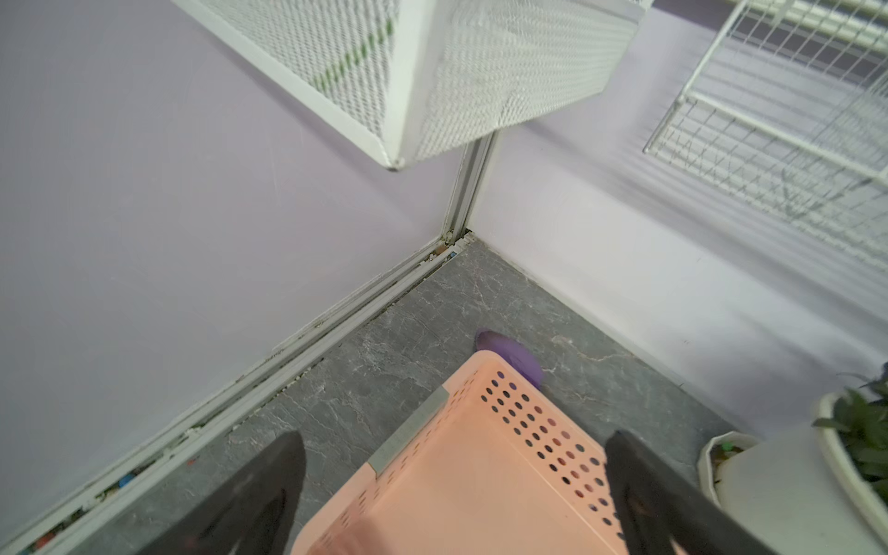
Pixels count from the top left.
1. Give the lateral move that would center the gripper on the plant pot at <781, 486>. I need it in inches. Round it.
right 12 inches
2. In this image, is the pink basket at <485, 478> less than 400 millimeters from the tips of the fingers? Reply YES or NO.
YES
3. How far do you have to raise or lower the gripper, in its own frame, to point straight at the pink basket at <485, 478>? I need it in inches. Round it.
down 9 inches
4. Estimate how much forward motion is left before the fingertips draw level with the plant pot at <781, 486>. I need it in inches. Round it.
roughly 4 inches
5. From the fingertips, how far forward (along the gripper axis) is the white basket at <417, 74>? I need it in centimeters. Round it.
roughly 4 centimeters
